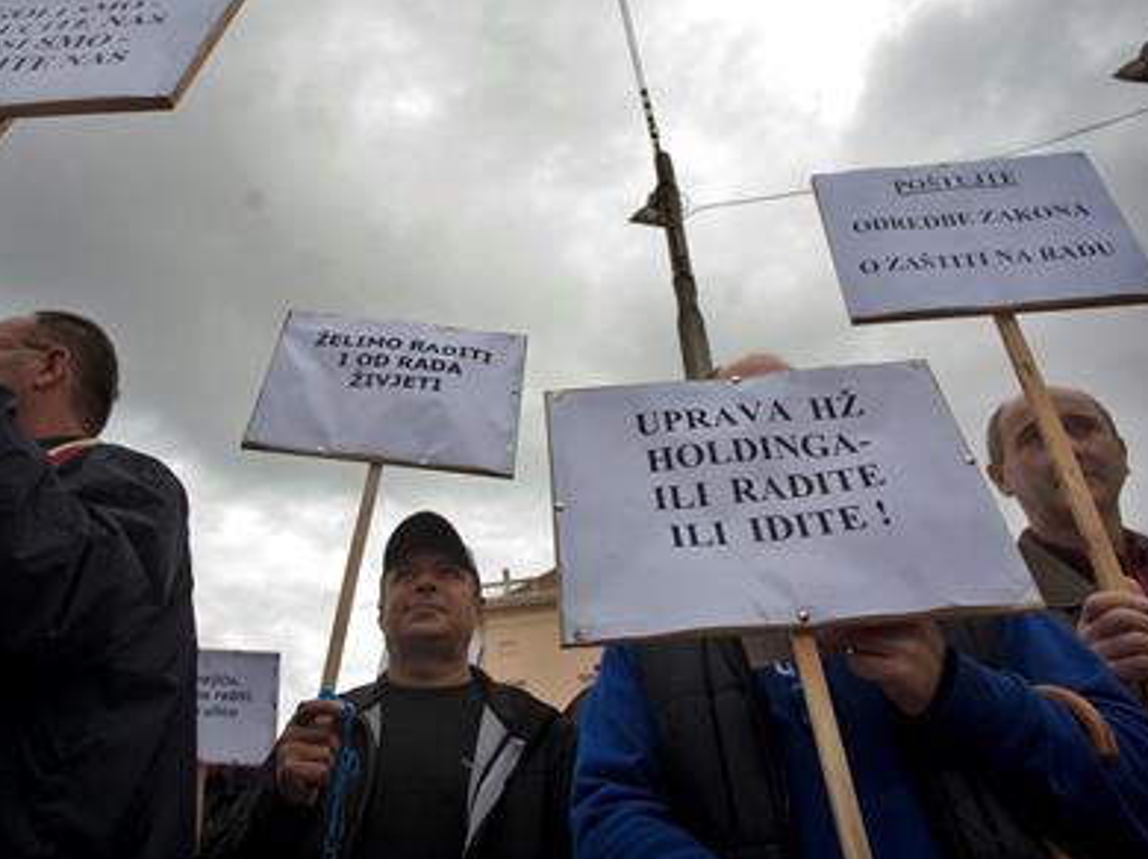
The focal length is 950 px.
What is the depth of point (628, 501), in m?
0.901
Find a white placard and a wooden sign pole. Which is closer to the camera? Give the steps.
White placard: at (772, 504), depth: about 88.4 cm
Wooden sign pole: at (1111, 578), depth: about 98.1 cm
Comparison: 88.4 < 98.1
Closer to the camera: white placard
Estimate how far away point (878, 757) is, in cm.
83.2
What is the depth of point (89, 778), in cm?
74.9
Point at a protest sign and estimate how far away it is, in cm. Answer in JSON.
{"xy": [4, 92], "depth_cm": 112.5}
